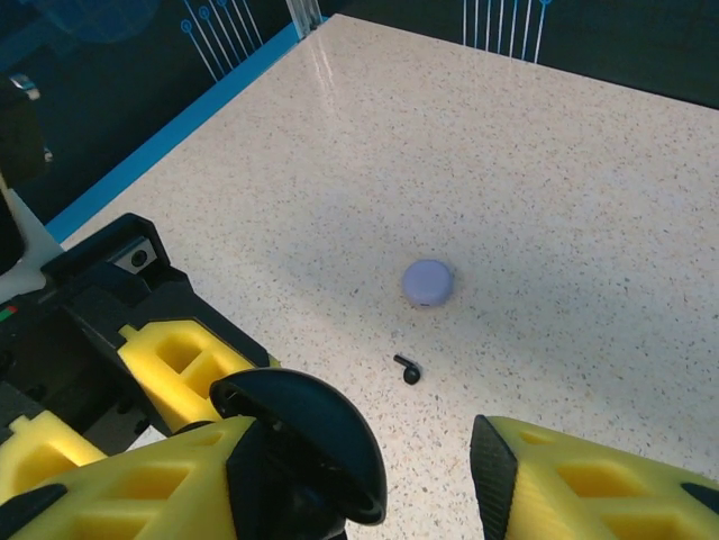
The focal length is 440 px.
Query: Check if pixel column 136, row 450 is closer to camera than pixel column 247, row 104. (Y/N)
Result: Y
Query: Camera distance of pixel column 47, row 227 (centimetres)? Leave out the unit.
Result: 63.2
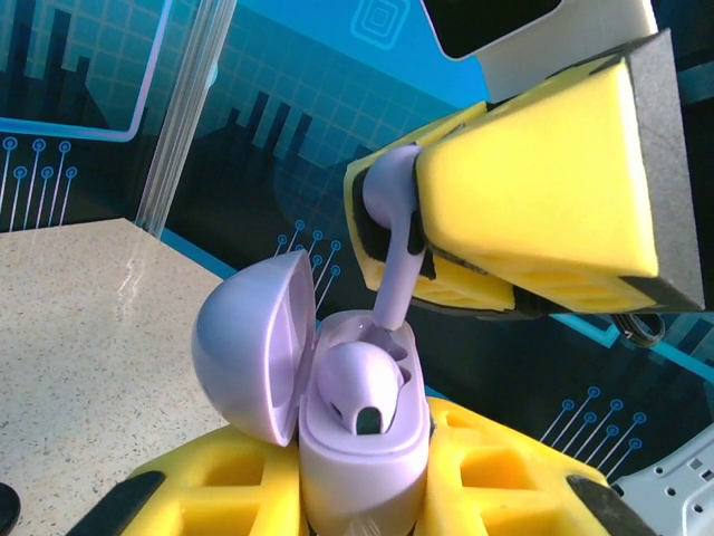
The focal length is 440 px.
Query: Check if pixel column 657, row 424 is closer to camera than pixel column 407, row 183. (Y/N)
Result: N
Query: Camera distance of pixel column 667, row 127 (centimetres)? Leave out the unit.
Result: 7.9
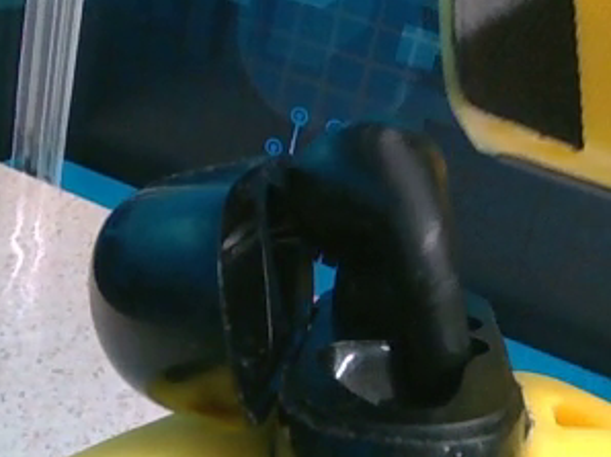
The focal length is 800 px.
Query: Check if pixel column 433, row 103 is closer to camera than pixel column 349, row 267. (Y/N)
Result: N
Query: Camera distance of pixel column 101, row 37 (centimetres)? Leave out the unit.
Result: 81.1
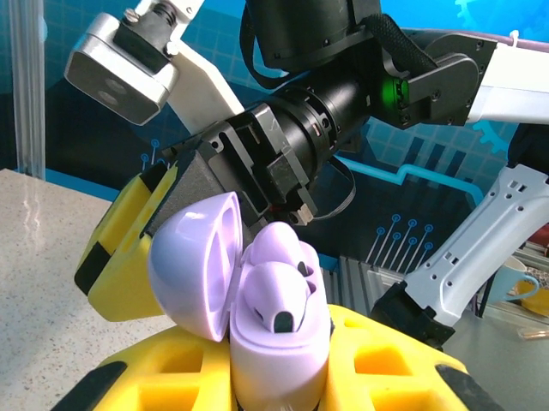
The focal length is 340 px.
Query: Check if pixel column 21, row 120 is closer to camera than pixel column 293, row 99. (Y/N)
Result: N
Query: Camera distance of pixel column 64, row 330 (centimetres)? Leave out the unit.
Result: 40.9
